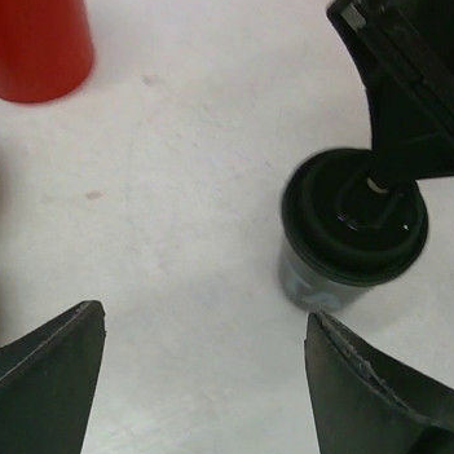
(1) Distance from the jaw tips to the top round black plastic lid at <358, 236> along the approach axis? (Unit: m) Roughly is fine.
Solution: 0.11 meters
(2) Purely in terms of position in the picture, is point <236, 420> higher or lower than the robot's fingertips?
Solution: lower
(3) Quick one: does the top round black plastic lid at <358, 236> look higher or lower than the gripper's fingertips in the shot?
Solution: higher
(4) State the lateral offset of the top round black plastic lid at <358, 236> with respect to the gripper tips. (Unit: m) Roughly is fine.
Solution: right: 0.08 meters
